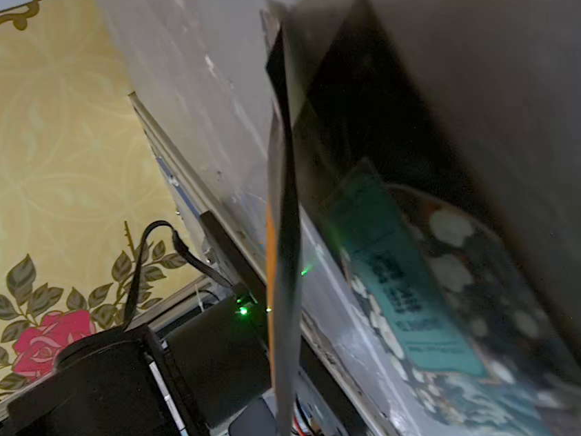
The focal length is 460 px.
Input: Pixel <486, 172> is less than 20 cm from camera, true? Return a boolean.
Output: true
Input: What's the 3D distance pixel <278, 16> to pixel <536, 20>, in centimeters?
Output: 7.1 cm
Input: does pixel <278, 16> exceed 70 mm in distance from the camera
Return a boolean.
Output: true
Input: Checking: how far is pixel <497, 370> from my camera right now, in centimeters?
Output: 10.1 cm
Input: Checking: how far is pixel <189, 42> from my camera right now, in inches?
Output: 7.8 in
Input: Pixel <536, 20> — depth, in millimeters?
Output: 57 mm
